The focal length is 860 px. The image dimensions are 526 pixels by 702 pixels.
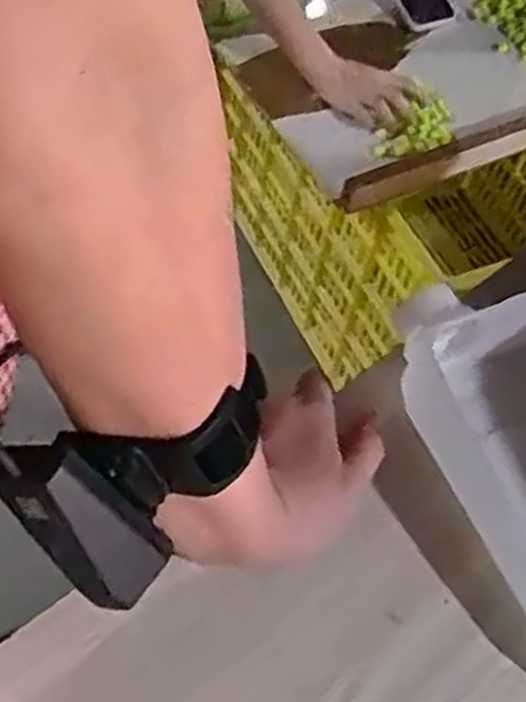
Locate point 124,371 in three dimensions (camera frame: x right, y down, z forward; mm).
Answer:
(-43, 6, 269)

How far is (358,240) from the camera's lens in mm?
1073

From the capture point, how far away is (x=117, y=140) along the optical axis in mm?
222

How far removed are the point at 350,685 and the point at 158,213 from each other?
242 millimetres

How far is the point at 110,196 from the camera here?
0.231 metres

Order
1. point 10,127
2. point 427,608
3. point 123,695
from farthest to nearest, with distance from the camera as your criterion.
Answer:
point 427,608 → point 123,695 → point 10,127

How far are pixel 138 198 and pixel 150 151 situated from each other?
0.046 feet

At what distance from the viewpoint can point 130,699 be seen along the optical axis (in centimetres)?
36.8

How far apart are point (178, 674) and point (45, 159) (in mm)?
250

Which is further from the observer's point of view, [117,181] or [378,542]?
[378,542]

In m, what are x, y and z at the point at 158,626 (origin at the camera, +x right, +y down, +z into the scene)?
(-0.046, 0.121, 0.382)

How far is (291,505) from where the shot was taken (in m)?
0.396

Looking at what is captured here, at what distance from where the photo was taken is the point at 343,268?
113.2 centimetres

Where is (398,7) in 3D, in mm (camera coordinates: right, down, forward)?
(178, -455, 1127)

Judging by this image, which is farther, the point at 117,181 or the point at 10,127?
the point at 117,181

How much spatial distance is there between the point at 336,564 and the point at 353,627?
1.13 inches

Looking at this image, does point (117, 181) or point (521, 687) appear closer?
point (117, 181)

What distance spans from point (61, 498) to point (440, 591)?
0.207 meters

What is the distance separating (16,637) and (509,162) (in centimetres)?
117.7

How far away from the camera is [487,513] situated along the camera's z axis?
43.4 centimetres

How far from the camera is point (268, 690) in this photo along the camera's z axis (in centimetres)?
38.0

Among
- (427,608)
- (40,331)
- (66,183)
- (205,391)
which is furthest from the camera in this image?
(427,608)

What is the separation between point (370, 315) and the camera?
1.120 m
